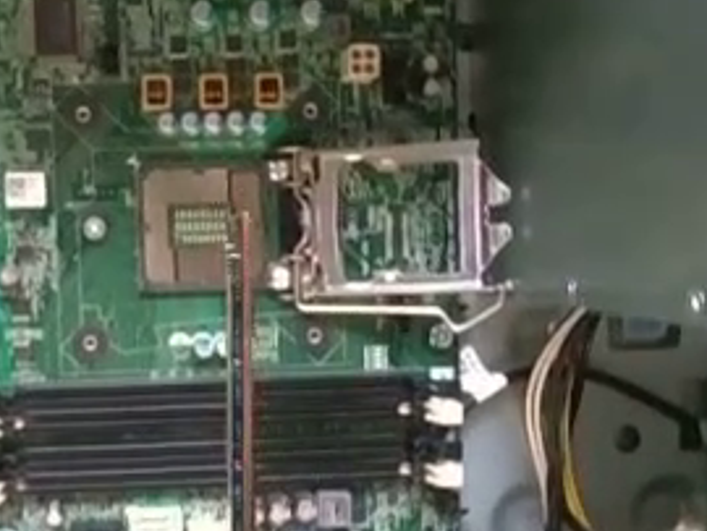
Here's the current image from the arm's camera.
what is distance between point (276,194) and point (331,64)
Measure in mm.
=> Estimated: 47mm.
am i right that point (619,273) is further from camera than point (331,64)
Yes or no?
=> No
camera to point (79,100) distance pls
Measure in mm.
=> 333mm from the camera.
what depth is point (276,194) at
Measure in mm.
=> Somewhere near 346mm.
